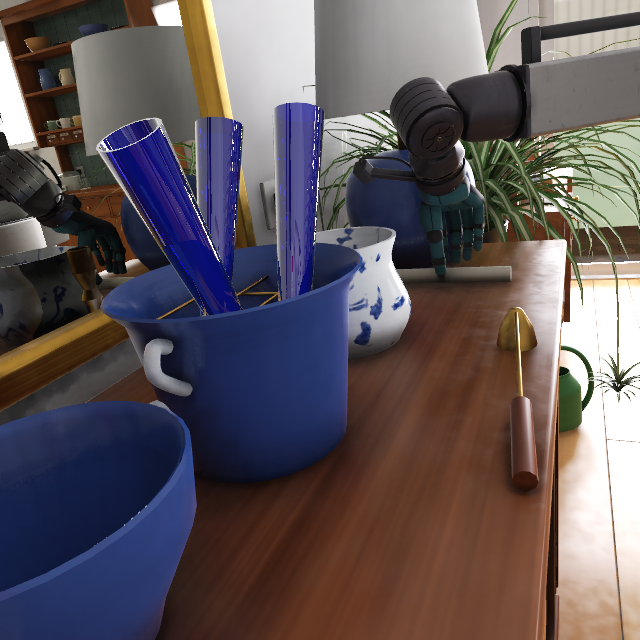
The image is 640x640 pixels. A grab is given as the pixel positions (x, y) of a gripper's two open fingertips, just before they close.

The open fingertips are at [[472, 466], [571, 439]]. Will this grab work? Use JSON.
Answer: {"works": true}

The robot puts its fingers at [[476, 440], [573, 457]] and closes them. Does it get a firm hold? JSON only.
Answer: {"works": true}

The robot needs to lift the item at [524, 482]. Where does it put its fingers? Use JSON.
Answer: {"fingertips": [[495, 445], [551, 447]]}

